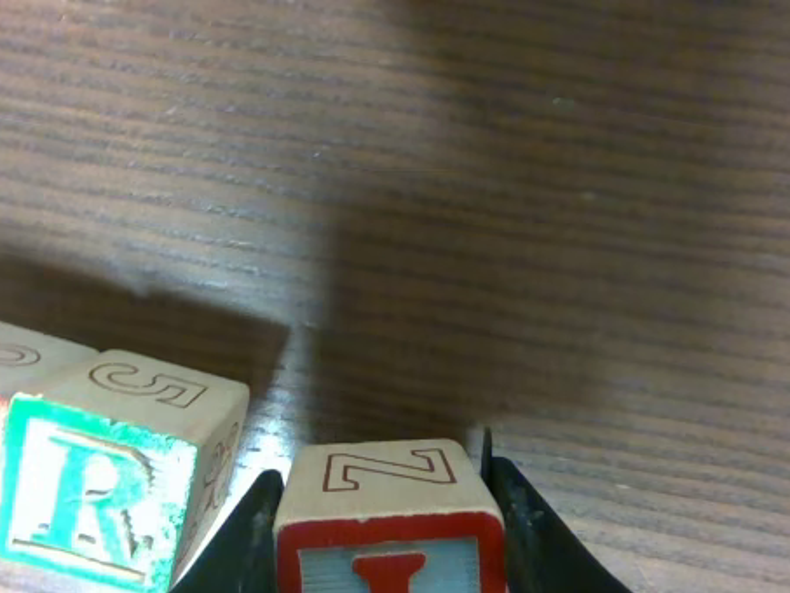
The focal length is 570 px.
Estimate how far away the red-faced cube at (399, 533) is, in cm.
7.3
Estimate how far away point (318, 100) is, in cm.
10.5
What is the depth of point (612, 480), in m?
0.114
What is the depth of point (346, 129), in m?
0.106
